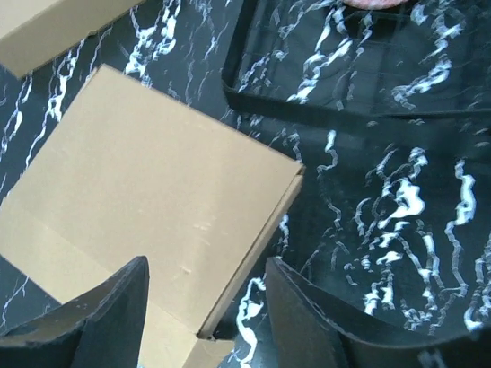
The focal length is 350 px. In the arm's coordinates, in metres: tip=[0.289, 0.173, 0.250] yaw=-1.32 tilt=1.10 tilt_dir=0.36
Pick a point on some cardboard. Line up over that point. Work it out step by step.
Cardboard: pixel (137, 174)
Spot straight below the gripper: (255, 285)
Error right in the image ≈ -0.108 m
Error up in the image ≈ 0.107 m
Image right, in the arm's axes = (cos(yaw), sin(yaw)) = (cos(-1.32), sin(-1.32)) = (0.248, -0.969)
Image up, in the arm's axes = (-sin(yaw), cos(yaw)) = (0.969, 0.248)
Move = error right * image right + error up * image up = -0.108 * (0.248, -0.969) + 0.107 * (0.969, 0.248) = (0.077, 0.131) m
New position = tip + move = (0.289, 0.173) + (0.077, 0.131) = (0.366, 0.304) m
Length of the move = sqrt(0.077^2 + 0.131^2) = 0.152 m
Lined up before moving (within 0.02 m)? 0.152 >= 0.02, so no
